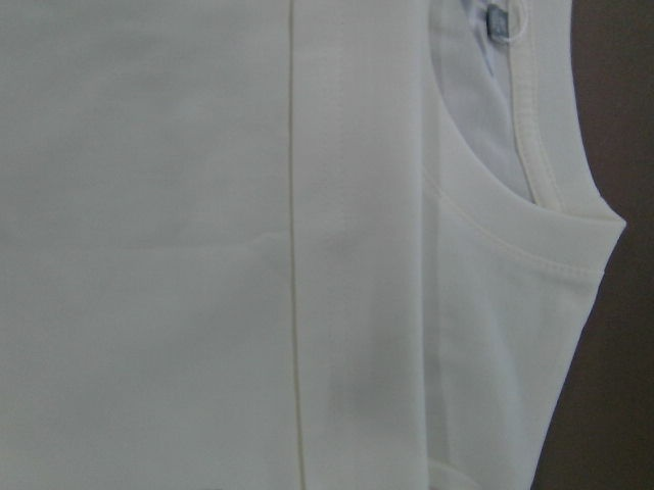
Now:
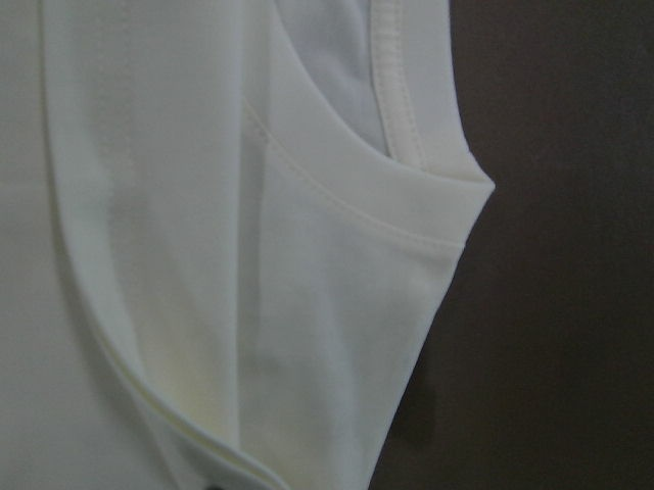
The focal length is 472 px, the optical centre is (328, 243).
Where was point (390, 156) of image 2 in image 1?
[536, 203]
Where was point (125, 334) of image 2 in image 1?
[343, 340]
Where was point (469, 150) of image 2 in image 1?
[600, 196]
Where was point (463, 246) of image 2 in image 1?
[602, 273]
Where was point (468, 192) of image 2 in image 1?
[603, 229]
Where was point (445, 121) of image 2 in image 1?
[578, 174]
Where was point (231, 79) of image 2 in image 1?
[414, 154]
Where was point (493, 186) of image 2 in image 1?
[624, 223]
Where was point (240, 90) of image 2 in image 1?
[420, 161]
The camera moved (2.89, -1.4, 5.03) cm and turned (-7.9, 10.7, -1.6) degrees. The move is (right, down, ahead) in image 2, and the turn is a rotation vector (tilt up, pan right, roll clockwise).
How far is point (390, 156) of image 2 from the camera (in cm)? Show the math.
In image 1: (536, 203)
Lens distortion: small
Corrected for the turn = (536, 203) rotated by (7.9, -10.7, 1.6) degrees = (442, 145)
Shift in x = 442 - 390 = 52 px
Pixels from centre = 442 - 328 = 114 px
Depth = (focal length * move right - pixels from centre * move ahead) / shift = (472 * 2.89 - 114 * 5.03) / 52 = (1364.08 - 573.42) / 52 = 790.66 / 52 = 15.2 cm
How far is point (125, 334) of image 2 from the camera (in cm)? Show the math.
In image 1: (343, 340)
Lens distortion: small
Corrected for the turn = (343, 340) rotated by (7.9, -10.7, 1.6) degrees = (253, 273)
Shift in x = 253 - 125 = 128 px
Pixels from centre = 253 - 328 = -75 px
Depth = (focal length * move right - pixels from centre * move ahead) / shift = (472 * 2.89 - (-75) * 5.03) / 128 = (1364.08 - (-377.25)) / 128 = 1741.33 / 128 = 13.6 cm
